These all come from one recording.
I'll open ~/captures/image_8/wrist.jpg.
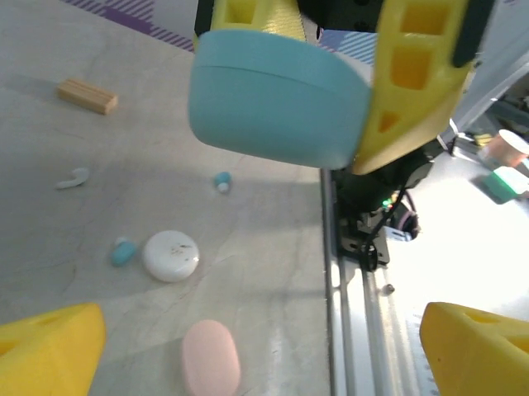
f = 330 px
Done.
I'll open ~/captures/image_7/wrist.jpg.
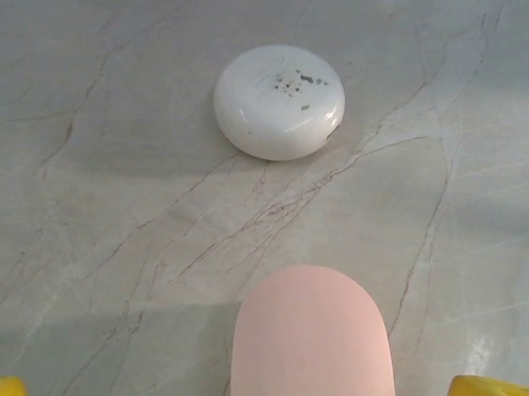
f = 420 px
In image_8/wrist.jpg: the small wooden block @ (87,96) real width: 30mm
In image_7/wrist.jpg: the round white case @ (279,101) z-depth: 149mm
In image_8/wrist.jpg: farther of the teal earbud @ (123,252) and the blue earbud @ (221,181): the blue earbud
